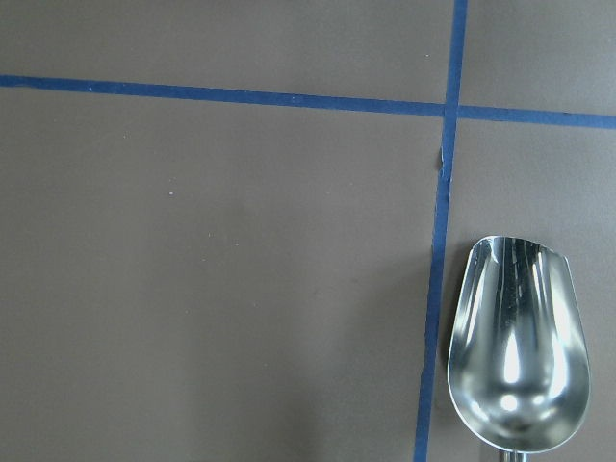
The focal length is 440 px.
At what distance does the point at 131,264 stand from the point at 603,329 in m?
0.370

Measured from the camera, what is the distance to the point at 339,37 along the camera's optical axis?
346 mm

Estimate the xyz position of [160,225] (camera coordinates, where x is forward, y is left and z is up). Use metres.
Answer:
(0.355, 0.119, 0.003)

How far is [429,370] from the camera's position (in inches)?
13.58

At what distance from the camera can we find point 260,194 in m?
0.351

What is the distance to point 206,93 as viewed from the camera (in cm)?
35.2

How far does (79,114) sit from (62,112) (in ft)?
0.048

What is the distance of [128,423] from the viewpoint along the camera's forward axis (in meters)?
0.358

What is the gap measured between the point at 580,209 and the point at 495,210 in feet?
0.210

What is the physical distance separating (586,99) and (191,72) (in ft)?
1.003

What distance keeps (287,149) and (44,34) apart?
0.219 m

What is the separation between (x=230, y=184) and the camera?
35.2 centimetres

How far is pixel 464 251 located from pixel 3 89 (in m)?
0.392

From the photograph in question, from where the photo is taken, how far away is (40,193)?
14.17 inches

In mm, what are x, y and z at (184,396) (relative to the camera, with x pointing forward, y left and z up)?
(355, 100, -133)

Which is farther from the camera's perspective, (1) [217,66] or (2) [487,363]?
(1) [217,66]

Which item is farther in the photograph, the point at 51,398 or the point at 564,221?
the point at 51,398

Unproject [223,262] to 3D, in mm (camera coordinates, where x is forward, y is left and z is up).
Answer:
(352, 68, -26)

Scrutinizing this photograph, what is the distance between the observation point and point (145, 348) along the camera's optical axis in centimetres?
35.6

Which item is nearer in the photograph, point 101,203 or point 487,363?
point 487,363

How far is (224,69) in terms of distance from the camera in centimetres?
35.1
